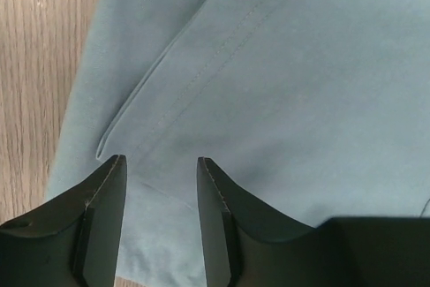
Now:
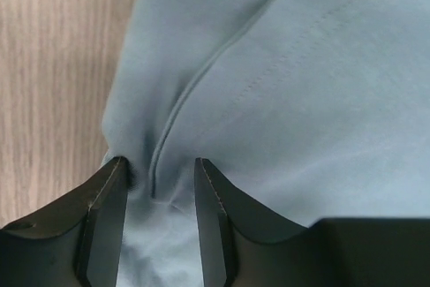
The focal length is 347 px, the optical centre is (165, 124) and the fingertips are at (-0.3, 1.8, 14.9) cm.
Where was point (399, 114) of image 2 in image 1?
[324, 85]
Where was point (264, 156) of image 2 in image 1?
[218, 132]
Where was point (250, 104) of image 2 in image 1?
[201, 88]
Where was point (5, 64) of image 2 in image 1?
out of view
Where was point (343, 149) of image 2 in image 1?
[284, 117]
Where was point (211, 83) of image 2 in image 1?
[166, 72]
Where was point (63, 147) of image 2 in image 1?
[49, 134]
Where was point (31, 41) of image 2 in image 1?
[17, 44]
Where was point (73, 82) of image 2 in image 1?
[54, 77]
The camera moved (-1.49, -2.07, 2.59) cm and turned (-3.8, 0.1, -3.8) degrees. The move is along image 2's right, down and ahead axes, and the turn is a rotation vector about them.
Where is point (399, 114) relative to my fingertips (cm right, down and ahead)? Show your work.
In image 1: (324, 85)
Lens distortion: small
Without the rotation = (324, 85) rotated by (3.8, -0.1, 3.8) degrees = (328, 72)
Shift in x = 328 − 399 = -71 px
Pixels from centre = 328 − 165 = 163 px
Depth = (focal length × move right − pixels from centre × move ahead) / shift = (347 × (-1.49) − 163 × 2.59) / (-71) = (-517.03 − 422.17) / (-71) = -939.2 / (-71) = 13.2 cm
Right of the camera = (x − centre x) × depth / focal length = (399 − 165) × 13.2 / 347 = 8.9 cm
Down from the camera = (y − centre y) × depth / focal length = (114 − 124) × 13.2 / 347 = -0.4 cm
Offset = (right, down, depth) − fingertips = (8.9, -0.4, 13.2) − (-0.3, 1.8, 14.9) = (9.2, -2.2, -1.7) cm
Between the fingers? no
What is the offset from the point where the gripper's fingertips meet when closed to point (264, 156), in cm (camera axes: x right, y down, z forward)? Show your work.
In image 1: (218, 132)
Lens distortion: small
Without the rotation = (218, 132) rotated by (3.8, -0.1, 3.8) degrees = (218, 112)
Shift in x = 218 − 264 = -46 px
Pixels from centre = 218 − 165 = 53 px
Depth = (focal length × move right − pixels from centre × move ahead) / shift = (347 × (-1.49) − 53 × 2.59) / (-46) = (-517.03 − 137.27) / (-46) = -654.3 / (-46) = 14.2 cm
Right of the camera = (x − centre x) × depth / focal length = (264 − 165) × 14.2 / 347 = 4.1 cm
Down from the camera = (y − centre y) × depth / focal length = (156 − 124) × 14.2 / 347 = 1.3 cm
Offset = (right, down, depth) − fingertips = (4.1, 1.3, 14.2) − (-0.3, 1.8, 14.9) = (4.4, -0.5, -0.7) cm
Between the fingers? maybe
